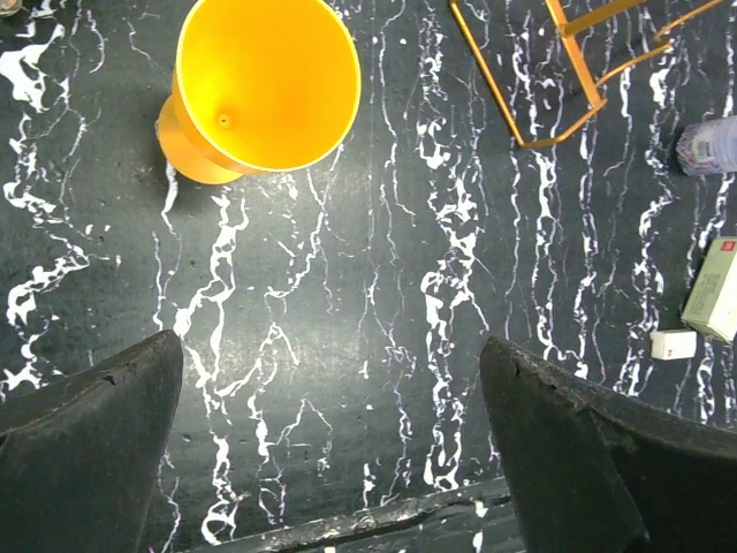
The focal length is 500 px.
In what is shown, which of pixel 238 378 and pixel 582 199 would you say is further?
pixel 582 199

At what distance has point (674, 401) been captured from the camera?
62.8 cm

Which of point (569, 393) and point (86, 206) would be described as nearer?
point (569, 393)

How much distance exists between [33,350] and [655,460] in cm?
36.9

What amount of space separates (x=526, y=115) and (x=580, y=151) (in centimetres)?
7.9

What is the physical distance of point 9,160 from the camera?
1.008ft

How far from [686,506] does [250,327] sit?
0.35 metres

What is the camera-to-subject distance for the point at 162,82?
344 mm

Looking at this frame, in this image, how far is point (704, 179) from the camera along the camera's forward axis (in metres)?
0.61

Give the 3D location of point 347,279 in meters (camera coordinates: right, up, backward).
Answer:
(-0.018, -0.002, -0.421)

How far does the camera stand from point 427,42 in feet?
1.43

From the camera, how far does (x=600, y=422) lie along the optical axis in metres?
0.08

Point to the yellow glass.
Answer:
(261,86)

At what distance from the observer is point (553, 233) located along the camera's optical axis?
0.52 meters

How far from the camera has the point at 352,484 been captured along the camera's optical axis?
0.44 meters

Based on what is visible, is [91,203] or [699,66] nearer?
[91,203]

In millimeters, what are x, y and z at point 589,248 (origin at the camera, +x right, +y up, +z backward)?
(233, 30, -541)

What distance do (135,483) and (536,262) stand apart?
461 mm
